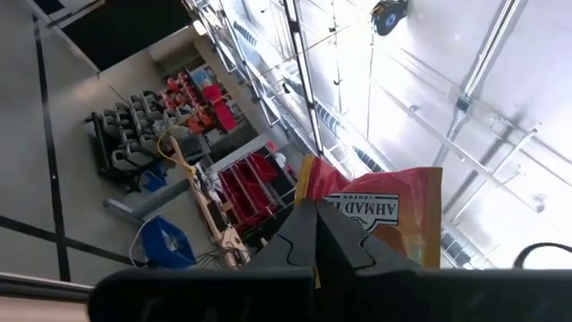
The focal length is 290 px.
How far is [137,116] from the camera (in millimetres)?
3050

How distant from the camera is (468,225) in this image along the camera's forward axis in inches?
140.07

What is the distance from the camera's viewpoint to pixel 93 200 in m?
2.438

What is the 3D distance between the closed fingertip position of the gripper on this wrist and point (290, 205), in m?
5.286

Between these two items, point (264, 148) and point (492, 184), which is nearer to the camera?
point (492, 184)

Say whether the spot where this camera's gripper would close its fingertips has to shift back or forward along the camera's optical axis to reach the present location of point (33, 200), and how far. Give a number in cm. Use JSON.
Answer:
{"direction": "forward", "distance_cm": 170.6}

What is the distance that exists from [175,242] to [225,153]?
9.407 ft

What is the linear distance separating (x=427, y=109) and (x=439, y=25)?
909mm

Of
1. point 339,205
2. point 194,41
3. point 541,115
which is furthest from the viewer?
point 194,41

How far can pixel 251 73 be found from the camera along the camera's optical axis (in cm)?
559.3

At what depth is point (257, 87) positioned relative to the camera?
18.564 ft

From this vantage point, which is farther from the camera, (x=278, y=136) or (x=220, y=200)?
(x=278, y=136)

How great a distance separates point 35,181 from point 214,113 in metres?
1.572

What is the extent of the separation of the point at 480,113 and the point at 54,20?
5.312 m

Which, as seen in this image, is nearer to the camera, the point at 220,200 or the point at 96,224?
the point at 96,224

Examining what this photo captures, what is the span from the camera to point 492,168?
9.254 feet

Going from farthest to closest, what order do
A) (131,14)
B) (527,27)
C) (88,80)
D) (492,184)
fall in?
(131,14) > (88,80) > (492,184) > (527,27)

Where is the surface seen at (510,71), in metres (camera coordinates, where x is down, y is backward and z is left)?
(-0.717, -2.215, -1.721)

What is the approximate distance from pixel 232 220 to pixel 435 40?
13.201 feet

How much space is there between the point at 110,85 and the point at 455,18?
4883 millimetres

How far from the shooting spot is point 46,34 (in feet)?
11.791

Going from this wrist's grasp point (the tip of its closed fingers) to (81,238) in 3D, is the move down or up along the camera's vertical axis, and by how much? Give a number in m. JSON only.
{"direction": "down", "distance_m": 0.507}

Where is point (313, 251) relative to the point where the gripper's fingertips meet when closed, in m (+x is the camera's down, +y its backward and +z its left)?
(0.001, 0.042, 0.004)

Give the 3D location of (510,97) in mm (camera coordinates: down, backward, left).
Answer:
(-533, -2320, -1802)

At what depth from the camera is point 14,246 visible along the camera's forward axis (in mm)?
1508

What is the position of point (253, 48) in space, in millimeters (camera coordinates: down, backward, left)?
(-2192, -5506, 670)

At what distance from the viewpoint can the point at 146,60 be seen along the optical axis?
5.113 m
